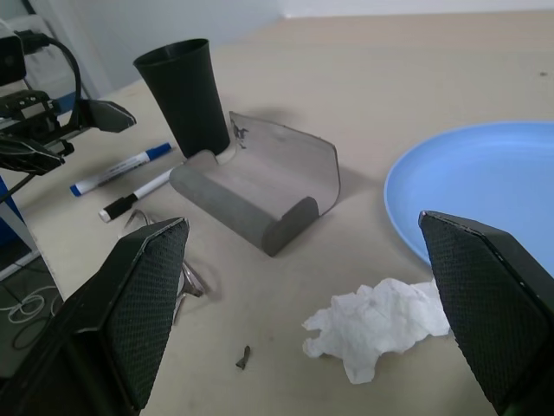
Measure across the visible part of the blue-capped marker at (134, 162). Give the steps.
Real size ~ 13.2 cm
Edge pixels: (72, 192), (171, 145)
Apparent size = sqrt((171 - 72)**2 + (192 - 145)**2) = 110 px
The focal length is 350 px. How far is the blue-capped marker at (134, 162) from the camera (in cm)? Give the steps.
Depth = focal length * real size / apparent size = 350 * 13.2 / 110 = 42.0 cm
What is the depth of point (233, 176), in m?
0.353
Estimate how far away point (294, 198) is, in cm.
29.8
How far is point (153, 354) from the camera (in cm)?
7.4
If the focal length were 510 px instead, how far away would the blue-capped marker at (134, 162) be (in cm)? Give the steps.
Depth = focal length * real size / apparent size = 510 * 13.2 / 110 = 61.2 cm
